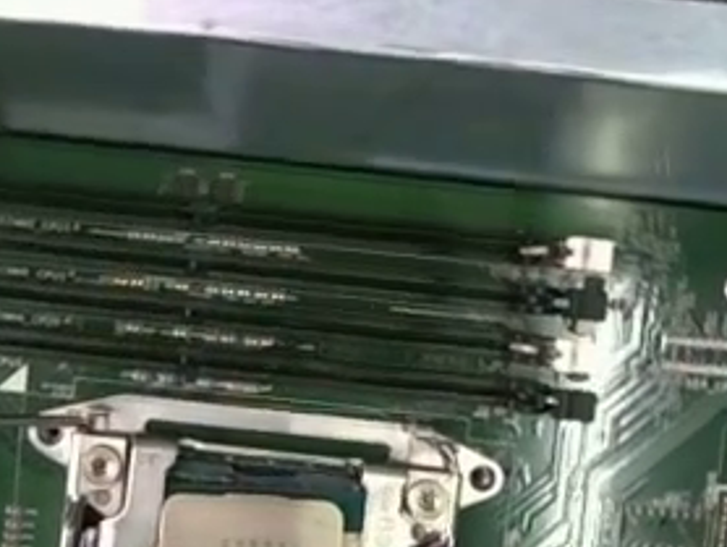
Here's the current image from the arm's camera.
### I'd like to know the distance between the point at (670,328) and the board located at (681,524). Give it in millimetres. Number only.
43

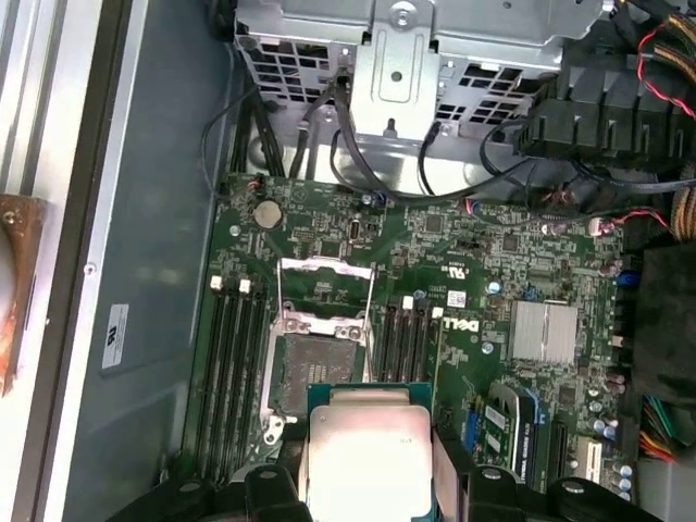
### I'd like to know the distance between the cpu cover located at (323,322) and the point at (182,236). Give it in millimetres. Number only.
111

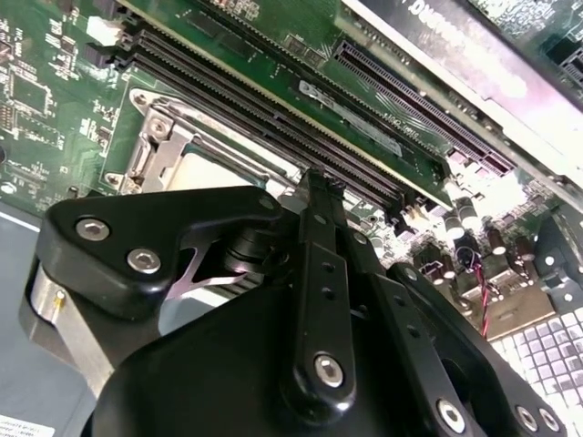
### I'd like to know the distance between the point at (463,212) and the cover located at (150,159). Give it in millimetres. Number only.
153

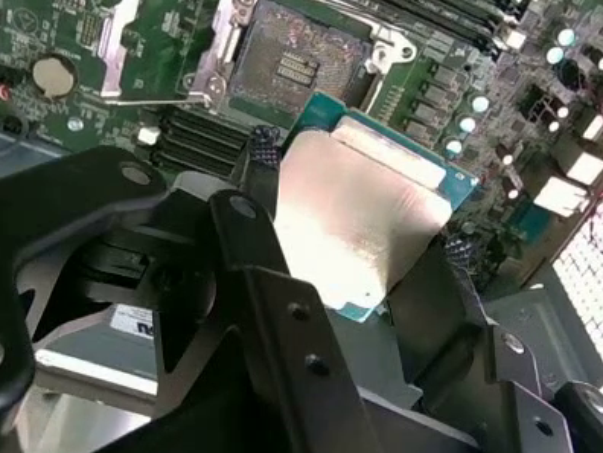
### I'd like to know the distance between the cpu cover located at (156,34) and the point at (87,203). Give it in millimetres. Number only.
232

